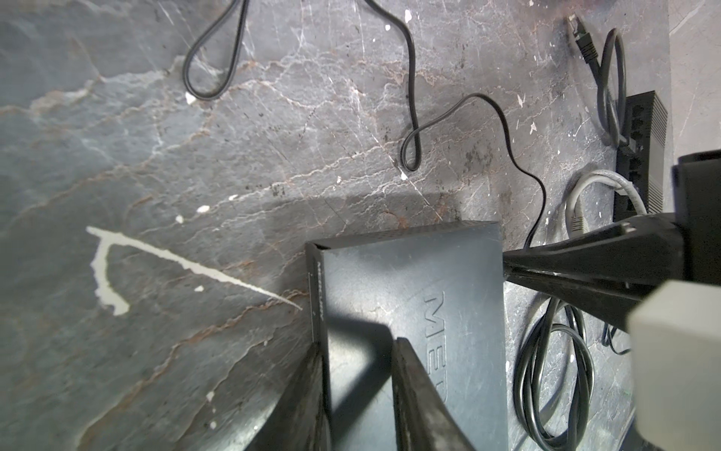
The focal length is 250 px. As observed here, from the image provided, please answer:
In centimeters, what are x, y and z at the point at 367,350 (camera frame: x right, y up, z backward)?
(0.3, -4.5, -8.9)

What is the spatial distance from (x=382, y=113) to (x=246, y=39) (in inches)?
2.48

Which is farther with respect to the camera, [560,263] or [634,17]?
[634,17]

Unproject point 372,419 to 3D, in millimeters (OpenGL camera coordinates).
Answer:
(5, -68, -90)

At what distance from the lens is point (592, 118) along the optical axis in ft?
0.849

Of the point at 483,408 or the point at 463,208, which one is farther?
the point at 463,208

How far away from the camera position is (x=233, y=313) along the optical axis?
3.57 inches

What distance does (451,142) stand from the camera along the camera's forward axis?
0.149 meters

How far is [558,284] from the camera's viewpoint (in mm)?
133

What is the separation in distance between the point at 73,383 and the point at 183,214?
5.1 centimetres

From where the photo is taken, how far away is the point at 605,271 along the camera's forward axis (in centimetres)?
11.8

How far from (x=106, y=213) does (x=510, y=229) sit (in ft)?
0.697

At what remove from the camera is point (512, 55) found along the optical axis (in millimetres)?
182

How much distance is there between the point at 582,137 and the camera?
0.809ft

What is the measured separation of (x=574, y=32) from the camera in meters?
0.225

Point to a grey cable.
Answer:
(571, 210)

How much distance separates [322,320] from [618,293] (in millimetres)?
132
